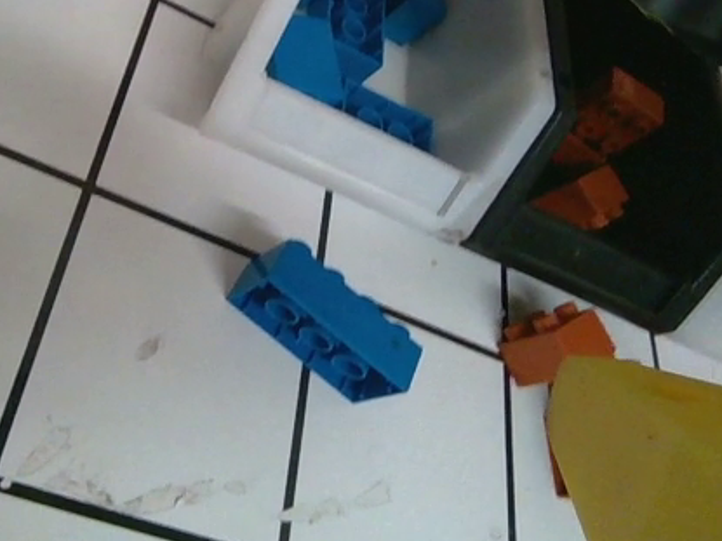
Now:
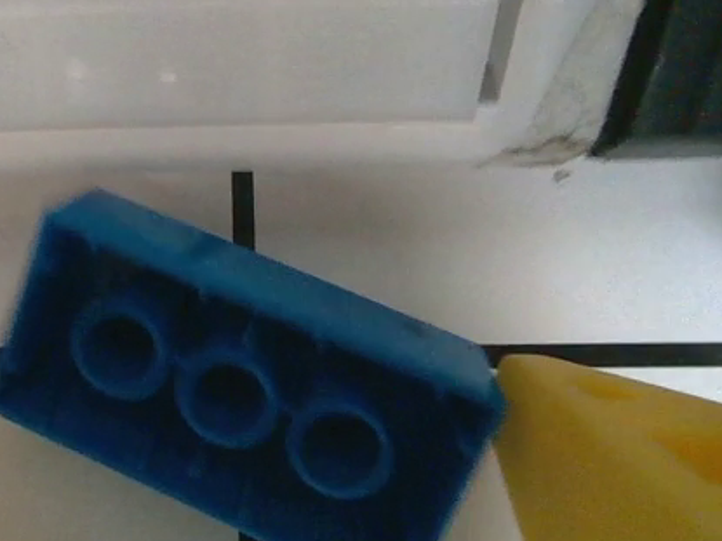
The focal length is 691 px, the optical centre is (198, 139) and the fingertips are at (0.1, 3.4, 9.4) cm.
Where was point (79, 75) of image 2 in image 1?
[330, 143]
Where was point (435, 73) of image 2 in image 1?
[432, 194]
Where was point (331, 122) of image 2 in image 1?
[397, 196]
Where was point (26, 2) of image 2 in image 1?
[324, 112]
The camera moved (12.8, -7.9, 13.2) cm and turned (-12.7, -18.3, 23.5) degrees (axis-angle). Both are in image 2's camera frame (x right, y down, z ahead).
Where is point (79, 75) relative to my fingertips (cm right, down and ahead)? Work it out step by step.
In image 1: (330, 143)
Lens distortion: small
With the camera's turn undone = (330, 143) rotated by (12.7, 18.3, -23.5) degrees = (540, -131)
Disparity in x = 540 - 79 = 461 px
Pixels from centre = 540 - 198 = 342 px
Depth = (focal length * move right - pixels from centre * move ahead) / disparity = (691 * 12.8 - 342 * 13.2) / 461 = (8844.8 - 4514.4) / 461 = 4330.4 / 461 = 9.4 cm
Right of the camera = (x - centre x) * depth / focal length = (79 - 198) * 9.4 / 691 = -1.6 cm
Down from the camera = (y - centre y) * depth / focal length = (75 - 139) * 9.4 / 691 = -0.9 cm
Offset = (right, down, depth) - fingertips = (-1.6, -0.9, 9.4) - (0.1, 3.4, 9.4) = (-1.7, -4.3, 0.0) cm
Between the fingers? no
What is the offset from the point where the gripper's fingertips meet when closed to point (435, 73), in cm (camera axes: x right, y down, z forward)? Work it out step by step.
In image 1: (432, 194)
Lens distortion: small
With the camera's turn undone = (432, 194) rotated by (12.7, 18.3, -23.5) degrees = (692, -133)
Disparity in x = 692 - 435 = 257 px
Pixels from centre = 692 - 198 = 494 px
Depth = (focal length * move right - pixels from centre * move ahead) / disparity = (691 * 12.8 - 494 * 13.2) / 257 = (8844.8 - 6520.8) / 257 = 2324 / 257 = 9.0 cm
Right of the camera = (x - centre x) * depth / focal length = (435 - 198) * 9.0 / 691 = 3.1 cm
Down from the camera = (y - centre y) * depth / focal length = (73 - 139) * 9.0 / 691 = -0.9 cm
Offset = (right, down, depth) - fingertips = (3.1, -0.9, 9.0) - (0.1, 3.4, 9.4) = (3.0, -4.3, -0.4) cm
Between the fingers? no
